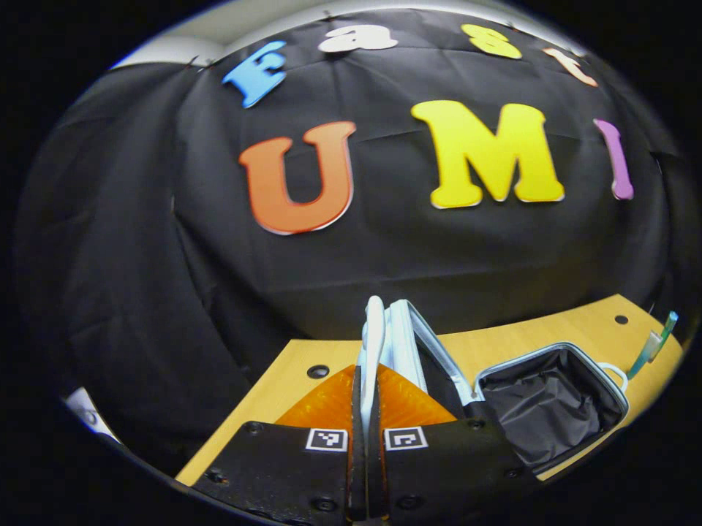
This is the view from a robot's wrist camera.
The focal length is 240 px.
camera to the wooden table at pixel (297, 380) distance pls
Answer in m. Answer in JSON.
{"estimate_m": 0.396}
does point (520, 202) sit closer to the lens than point (226, 370) does
Answer in JSON.
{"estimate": true}
Between the wooden table at pixel (297, 380) and point (292, 156), what's the distance, in m? Answer in JSON.
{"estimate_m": 0.502}
Which would the camera see as farther away: point (314, 311) or point (292, 156)? Answer in JSON.
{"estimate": "point (314, 311)"}
Camera distance of point (268, 215), in m? Answer in JSON.
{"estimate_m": 0.451}
